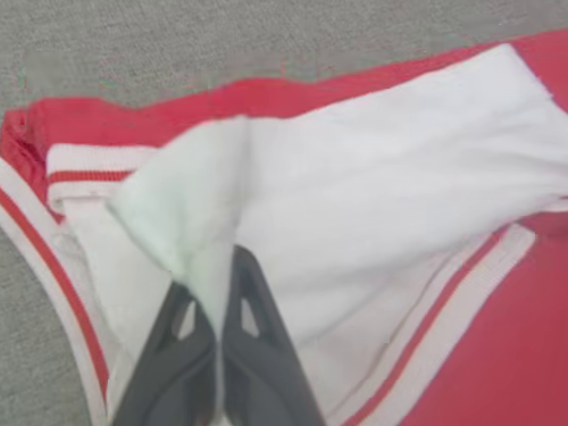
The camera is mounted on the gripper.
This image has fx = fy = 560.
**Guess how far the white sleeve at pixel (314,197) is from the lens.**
The camera is 18.4 centimeters from the white sleeve at pixel (314,197).

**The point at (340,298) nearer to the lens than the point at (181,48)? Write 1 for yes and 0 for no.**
1

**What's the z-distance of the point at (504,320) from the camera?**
Looks like 20.6 centimeters.

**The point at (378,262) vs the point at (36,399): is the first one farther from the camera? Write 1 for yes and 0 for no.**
1

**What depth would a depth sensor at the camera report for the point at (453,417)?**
The depth is 18.8 centimeters.

